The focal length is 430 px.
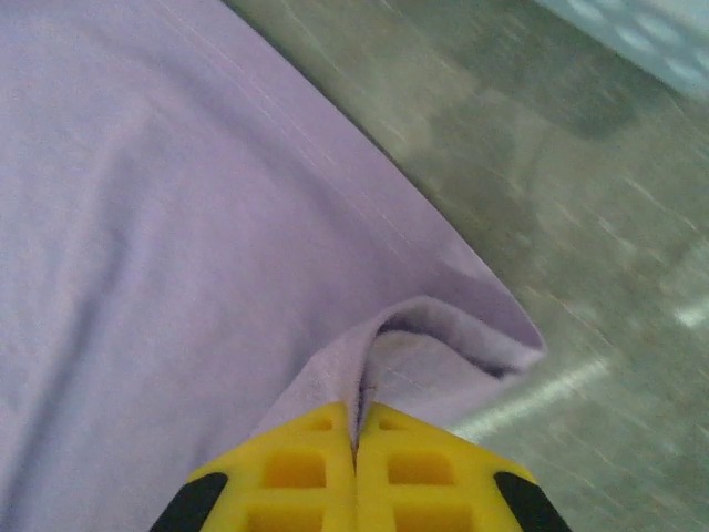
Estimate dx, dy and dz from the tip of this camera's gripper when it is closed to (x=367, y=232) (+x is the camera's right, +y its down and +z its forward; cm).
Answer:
(0.3, -4.7, 7.0)

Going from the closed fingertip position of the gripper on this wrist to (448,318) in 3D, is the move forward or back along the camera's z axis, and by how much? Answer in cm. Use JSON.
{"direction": "forward", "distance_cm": 6.6}

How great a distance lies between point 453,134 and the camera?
0.479ft

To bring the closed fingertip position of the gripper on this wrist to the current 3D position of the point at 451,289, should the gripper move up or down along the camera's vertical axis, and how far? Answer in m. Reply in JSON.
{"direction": "up", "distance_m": 0.025}

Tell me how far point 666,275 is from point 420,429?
11.5 centimetres

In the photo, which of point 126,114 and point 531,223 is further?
point 126,114

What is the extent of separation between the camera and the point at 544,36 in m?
0.132

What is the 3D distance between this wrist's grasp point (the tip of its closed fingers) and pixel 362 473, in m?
0.031

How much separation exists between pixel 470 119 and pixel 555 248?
0.053 metres

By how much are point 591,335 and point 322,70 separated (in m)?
0.133

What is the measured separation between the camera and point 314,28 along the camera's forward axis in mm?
147

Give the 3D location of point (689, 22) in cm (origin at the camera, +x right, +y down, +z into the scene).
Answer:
(9.4, -6.8, 12.2)

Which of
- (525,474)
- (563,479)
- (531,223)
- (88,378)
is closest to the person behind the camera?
(525,474)

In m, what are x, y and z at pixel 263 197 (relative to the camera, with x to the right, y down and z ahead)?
(-0.038, -0.025, 0.171)

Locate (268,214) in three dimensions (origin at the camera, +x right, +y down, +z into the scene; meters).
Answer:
(-0.036, -0.019, 0.173)

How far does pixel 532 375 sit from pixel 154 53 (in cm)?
18.7

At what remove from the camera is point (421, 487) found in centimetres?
6.0

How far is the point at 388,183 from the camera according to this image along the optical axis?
0.508ft

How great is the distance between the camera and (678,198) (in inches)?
5.34

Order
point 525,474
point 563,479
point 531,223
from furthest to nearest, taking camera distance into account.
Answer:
point 563,479
point 531,223
point 525,474

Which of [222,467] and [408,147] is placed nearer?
[222,467]

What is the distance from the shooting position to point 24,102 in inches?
7.12

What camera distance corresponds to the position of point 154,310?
19.8 centimetres

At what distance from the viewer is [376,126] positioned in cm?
15.1

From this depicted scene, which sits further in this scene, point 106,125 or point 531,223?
point 106,125

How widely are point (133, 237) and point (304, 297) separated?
0.265 ft

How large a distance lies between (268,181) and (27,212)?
0.395ft
